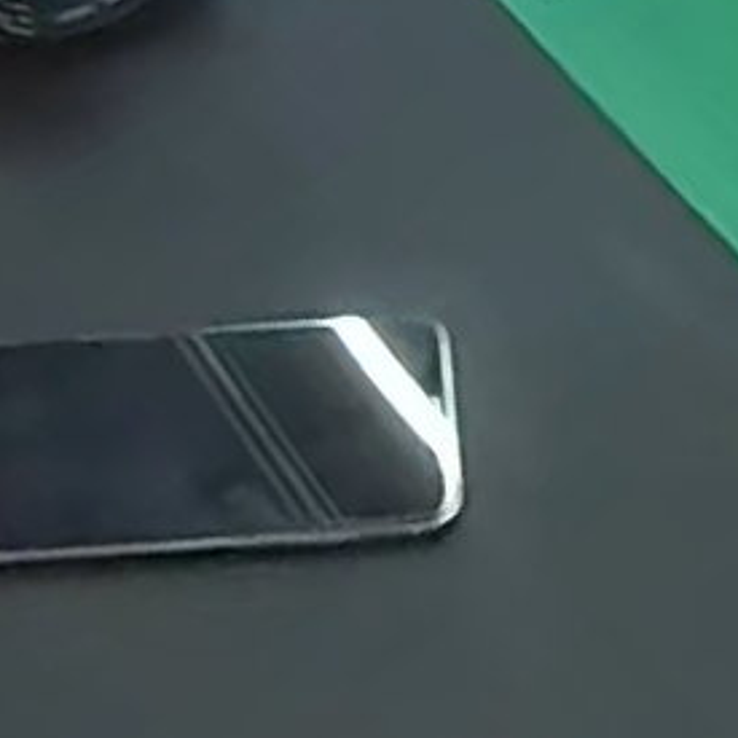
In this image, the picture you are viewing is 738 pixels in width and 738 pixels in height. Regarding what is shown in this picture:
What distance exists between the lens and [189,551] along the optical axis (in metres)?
0.502

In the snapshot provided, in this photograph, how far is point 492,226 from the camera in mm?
597

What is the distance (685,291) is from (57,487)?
0.727 ft

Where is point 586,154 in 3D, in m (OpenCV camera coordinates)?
(0.078, -0.077, 0.595)

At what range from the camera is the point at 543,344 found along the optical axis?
579 millimetres

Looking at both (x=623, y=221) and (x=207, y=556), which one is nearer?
(x=207, y=556)

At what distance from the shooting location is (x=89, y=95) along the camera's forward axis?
0.634 m

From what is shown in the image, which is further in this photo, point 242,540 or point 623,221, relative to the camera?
point 623,221

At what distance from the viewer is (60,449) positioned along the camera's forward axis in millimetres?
517

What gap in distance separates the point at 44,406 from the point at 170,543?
0.062m

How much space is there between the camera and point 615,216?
0.587 m

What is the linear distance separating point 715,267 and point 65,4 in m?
0.249

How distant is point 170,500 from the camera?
507mm

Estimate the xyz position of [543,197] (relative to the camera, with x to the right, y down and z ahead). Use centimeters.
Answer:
(6.3, -6.2, 59.5)

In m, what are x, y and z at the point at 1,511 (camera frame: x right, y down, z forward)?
(-0.110, 0.042, 0.507)

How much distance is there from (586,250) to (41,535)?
213 mm

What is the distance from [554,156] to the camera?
0.598 m

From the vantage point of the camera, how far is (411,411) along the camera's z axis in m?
0.509

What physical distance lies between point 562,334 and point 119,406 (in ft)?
0.514

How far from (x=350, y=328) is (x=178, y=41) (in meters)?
0.169
